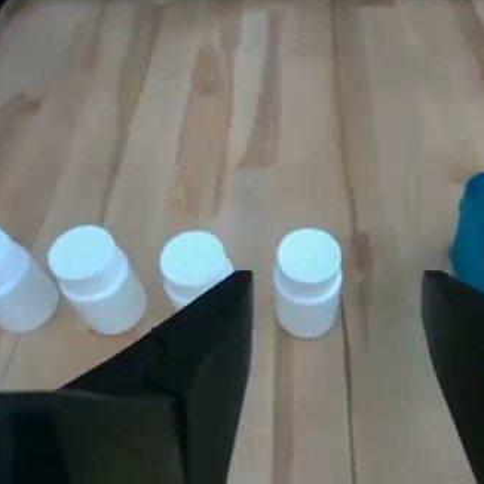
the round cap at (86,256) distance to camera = 0.268 meters
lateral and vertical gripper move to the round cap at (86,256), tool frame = Left by 0.131 meters, then down by 0.061 meters
